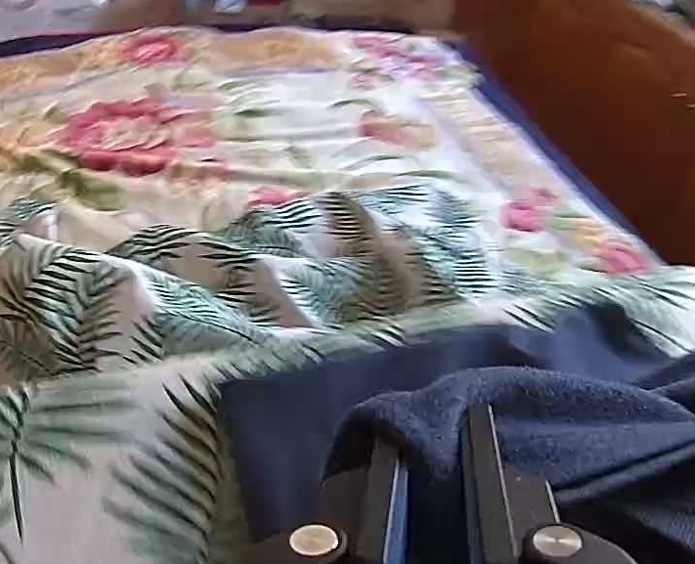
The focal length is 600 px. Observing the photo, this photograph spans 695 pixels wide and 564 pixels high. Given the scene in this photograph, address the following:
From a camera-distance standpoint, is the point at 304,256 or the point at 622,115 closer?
the point at 304,256

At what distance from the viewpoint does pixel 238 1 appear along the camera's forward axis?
1.58 m

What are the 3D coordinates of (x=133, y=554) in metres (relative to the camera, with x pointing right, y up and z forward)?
(-0.086, -0.105, 0.208)

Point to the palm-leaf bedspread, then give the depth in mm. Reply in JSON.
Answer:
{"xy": [80, 403], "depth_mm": 254}

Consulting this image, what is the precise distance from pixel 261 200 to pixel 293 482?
605 mm

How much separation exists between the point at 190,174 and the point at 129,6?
1166 millimetres

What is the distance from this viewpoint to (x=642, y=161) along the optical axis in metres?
1.42

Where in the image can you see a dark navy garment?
(647, 432)

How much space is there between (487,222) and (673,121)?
0.81 meters

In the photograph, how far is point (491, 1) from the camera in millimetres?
1848

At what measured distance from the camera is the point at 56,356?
498 millimetres

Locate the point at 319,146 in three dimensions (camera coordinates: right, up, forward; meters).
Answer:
(-0.048, 0.217, 0.955)

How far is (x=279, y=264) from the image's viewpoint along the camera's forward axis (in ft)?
2.16

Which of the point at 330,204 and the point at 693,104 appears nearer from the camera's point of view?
the point at 330,204

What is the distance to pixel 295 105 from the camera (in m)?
1.05

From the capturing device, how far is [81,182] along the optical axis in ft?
2.53

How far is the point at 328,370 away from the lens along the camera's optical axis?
27.9 cm

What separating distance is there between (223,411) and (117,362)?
25.8 centimetres

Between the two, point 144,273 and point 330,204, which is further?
point 330,204
